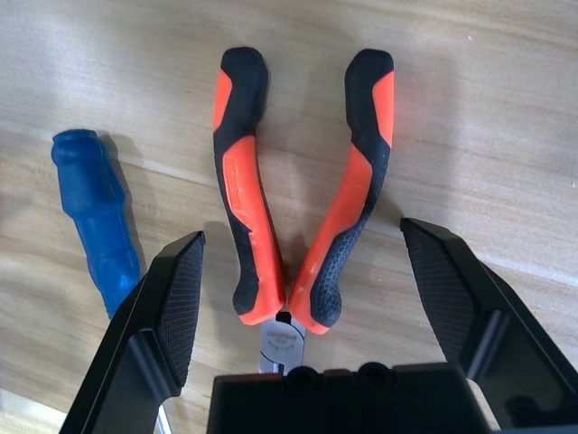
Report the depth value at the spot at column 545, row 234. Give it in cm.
11.6 centimeters

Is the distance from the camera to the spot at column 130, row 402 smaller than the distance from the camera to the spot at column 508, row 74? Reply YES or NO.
YES

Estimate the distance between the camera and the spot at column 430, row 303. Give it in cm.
10.2 centimeters

